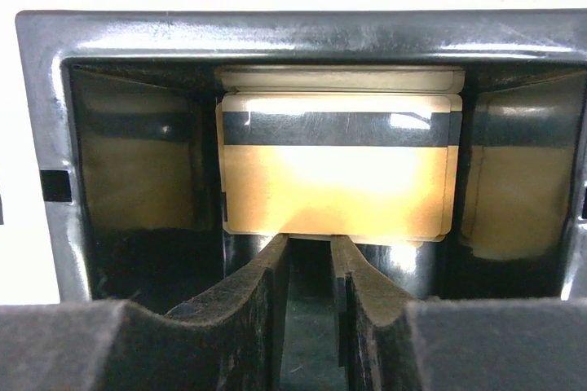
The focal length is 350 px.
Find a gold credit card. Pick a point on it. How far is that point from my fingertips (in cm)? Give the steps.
Where the fingertips would meet: pixel (310, 241), depth ≈ 14.9 cm
Gold credit card: pixel (337, 160), depth ≈ 13.5 cm
Ahead = object depth - fingertip depth = 13.5 - 14.9 = -1.4 cm
Right of the fingertips ≈ 1.1 cm
Down from the fingertips ≈ -3.2 cm
Total distance = sqrt(ahead^2 + right^2 + down^2) = sqrt((-1.4)^2 + 1.1^2 + (-3.2)^2) = 3.7 cm
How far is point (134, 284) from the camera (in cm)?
9.3
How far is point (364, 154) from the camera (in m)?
0.134
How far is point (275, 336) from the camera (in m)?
0.106
